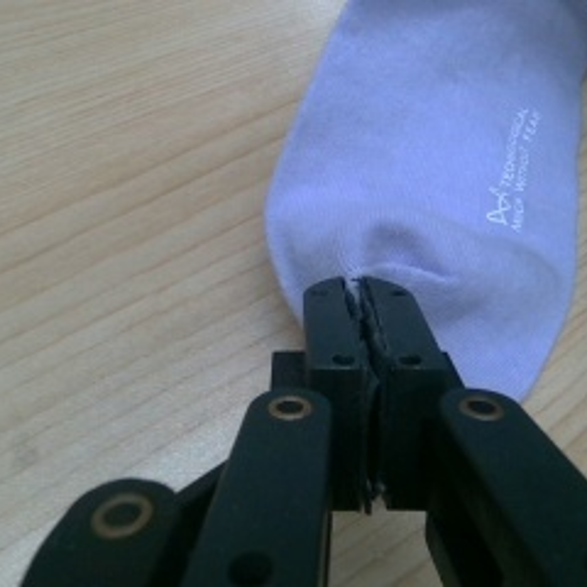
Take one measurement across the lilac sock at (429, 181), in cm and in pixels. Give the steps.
Actual size ~ 7.9 cm
Endpoints: (279, 161), (575, 201)
Size in the image = sqrt((575 - 279)**2 + (201 - 161)**2) = 299 px
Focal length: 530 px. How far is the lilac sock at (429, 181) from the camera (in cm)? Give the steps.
Distance from the camera = focal length * actual size / size in the image = 530 * 7.9 / 299 = 14.0 cm
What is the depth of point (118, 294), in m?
0.137
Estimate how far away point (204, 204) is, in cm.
14.9
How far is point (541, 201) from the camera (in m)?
0.134
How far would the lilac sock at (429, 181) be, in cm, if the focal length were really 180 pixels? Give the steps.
Distance from the camera = focal length * actual size / size in the image = 180 * 7.9 / 299 = 4.8 cm
